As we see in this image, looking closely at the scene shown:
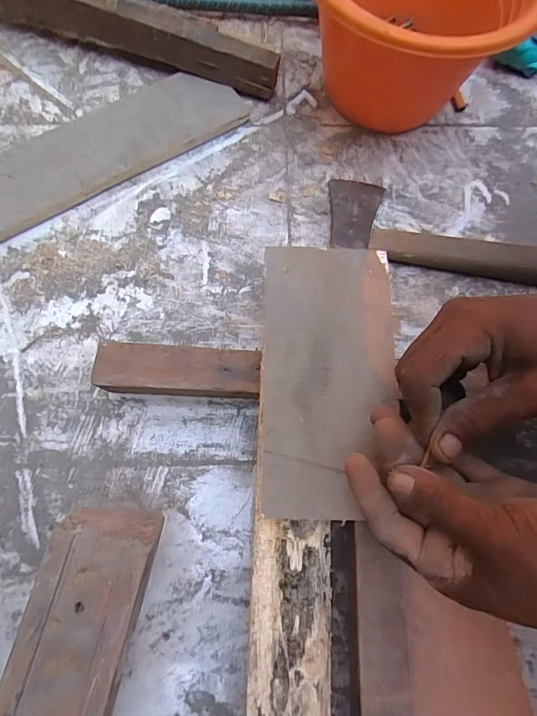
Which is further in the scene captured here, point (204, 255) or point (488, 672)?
point (204, 255)

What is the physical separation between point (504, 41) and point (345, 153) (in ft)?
0.618

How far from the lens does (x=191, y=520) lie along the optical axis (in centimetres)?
40.9

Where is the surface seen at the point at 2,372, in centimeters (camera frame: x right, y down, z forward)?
(-26.8, 1.3, 43.3)

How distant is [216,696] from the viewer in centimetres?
37.8

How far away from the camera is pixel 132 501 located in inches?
16.14

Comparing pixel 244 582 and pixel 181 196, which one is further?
pixel 181 196

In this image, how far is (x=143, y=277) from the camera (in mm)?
463

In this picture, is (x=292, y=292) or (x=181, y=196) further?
(x=181, y=196)

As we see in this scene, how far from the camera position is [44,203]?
46.4cm

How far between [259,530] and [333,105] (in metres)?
0.502

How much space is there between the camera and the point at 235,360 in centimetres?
38.4

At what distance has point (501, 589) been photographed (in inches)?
8.25

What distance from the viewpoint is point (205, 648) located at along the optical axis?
1.266 feet

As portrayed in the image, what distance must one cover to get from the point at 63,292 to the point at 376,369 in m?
0.336

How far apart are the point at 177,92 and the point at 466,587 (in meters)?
0.569

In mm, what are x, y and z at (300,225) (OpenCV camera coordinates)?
(37, -154, 488)

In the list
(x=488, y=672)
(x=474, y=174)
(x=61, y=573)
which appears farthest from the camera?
(x=474, y=174)

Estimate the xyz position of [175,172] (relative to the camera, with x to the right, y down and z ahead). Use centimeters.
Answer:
(-11.0, -22.1, 49.7)

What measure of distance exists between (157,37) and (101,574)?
0.555 meters

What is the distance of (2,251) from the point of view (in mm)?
462

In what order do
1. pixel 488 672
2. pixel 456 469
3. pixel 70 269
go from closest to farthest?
pixel 456 469, pixel 488 672, pixel 70 269

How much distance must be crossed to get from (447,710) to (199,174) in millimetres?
546
